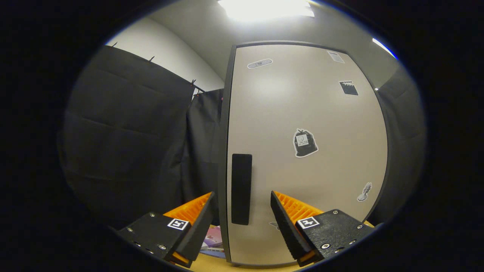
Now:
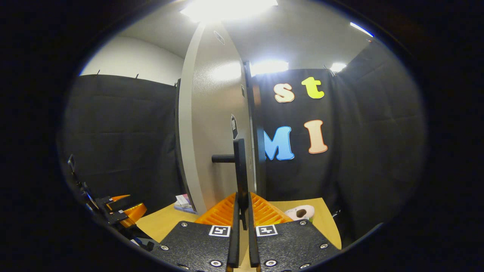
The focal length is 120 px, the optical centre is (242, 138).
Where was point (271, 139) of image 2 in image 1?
hidden
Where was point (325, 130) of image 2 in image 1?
hidden
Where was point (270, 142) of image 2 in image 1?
hidden
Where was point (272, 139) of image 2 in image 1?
hidden
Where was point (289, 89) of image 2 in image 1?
hidden
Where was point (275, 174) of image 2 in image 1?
hidden
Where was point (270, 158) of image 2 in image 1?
hidden
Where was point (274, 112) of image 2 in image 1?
hidden
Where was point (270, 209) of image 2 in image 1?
on the gripper
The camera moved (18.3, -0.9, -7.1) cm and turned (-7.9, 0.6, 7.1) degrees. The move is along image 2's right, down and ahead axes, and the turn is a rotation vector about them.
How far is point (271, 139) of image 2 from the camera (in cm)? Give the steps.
Same point in image 1: hidden, so can't triangulate
Depth by eye: about 97.6 cm
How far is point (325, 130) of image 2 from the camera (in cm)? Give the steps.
Same point in image 1: hidden, so can't triangulate
Depth by eye: about 82.3 cm
